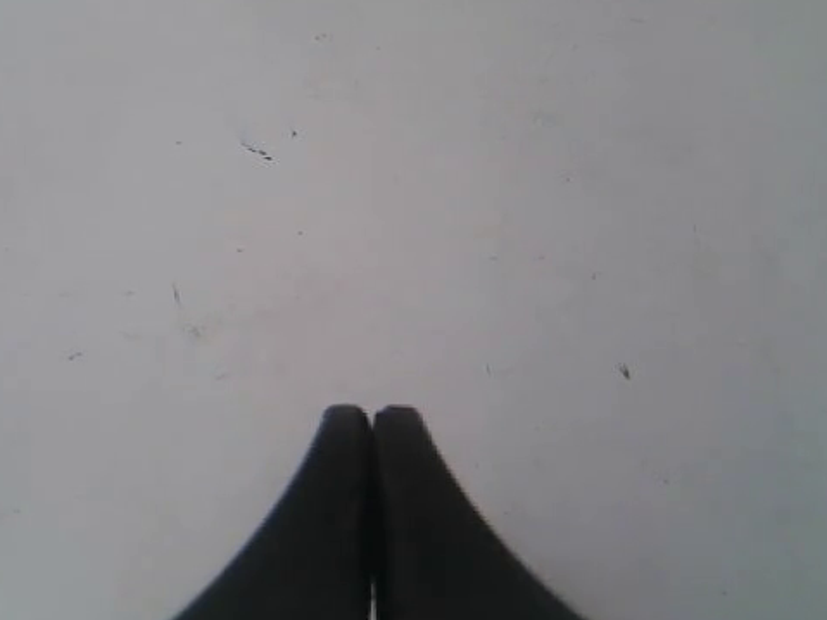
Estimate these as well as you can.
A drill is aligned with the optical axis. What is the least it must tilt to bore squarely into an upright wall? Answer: ~52°
